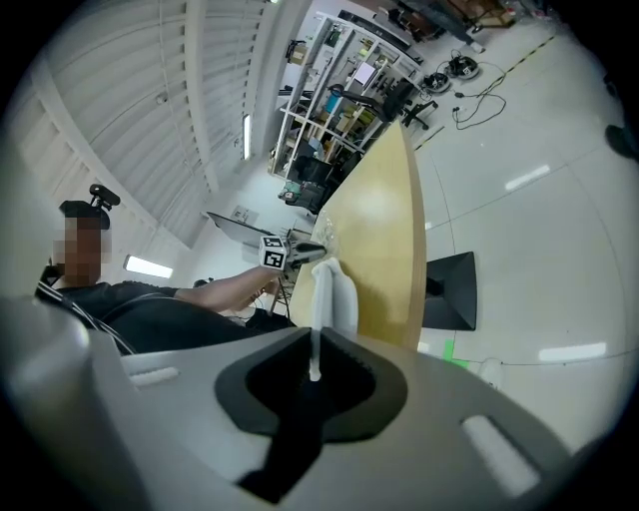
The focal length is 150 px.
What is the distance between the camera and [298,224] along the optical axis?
3797 millimetres

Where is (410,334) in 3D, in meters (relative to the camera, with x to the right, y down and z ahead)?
(0.105, 0.093, 0.144)

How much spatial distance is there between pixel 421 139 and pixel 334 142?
6.023 feet

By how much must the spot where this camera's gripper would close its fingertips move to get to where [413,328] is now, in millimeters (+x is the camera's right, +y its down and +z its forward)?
(118, 35, 42)

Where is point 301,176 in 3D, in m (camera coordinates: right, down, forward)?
(-0.251, -1.083, 1.971)

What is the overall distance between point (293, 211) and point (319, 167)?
1978 millimetres

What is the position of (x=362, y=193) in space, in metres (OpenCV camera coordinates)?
(0.122, -0.167, 0.393)

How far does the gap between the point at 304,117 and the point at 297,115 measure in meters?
0.146

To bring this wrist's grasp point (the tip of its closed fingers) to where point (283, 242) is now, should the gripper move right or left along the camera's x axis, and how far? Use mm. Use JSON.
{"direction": "left", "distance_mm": 97}

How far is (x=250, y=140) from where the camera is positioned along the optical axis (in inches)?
109.04

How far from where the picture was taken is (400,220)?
21.6cm

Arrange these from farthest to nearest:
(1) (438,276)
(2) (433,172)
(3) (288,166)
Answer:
1. (3) (288,166)
2. (2) (433,172)
3. (1) (438,276)

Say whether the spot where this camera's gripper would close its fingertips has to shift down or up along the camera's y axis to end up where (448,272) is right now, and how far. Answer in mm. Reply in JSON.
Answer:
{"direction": "down", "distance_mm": 55}

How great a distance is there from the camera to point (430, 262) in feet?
2.646

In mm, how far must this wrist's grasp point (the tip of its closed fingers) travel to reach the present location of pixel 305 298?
426

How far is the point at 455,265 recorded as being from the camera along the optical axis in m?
0.651

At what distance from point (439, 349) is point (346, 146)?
350.5cm

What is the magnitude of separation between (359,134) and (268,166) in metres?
2.678

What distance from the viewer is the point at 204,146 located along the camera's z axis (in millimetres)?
1877

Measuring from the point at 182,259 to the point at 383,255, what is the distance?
4024 mm

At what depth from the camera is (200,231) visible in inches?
117.83

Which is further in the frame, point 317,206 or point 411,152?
point 317,206

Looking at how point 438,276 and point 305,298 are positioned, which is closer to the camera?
point 305,298

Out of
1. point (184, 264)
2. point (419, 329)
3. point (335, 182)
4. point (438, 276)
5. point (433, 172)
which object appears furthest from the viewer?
point (184, 264)

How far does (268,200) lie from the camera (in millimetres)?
3671

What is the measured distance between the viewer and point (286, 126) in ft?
8.922

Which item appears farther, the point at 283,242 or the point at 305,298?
the point at 305,298
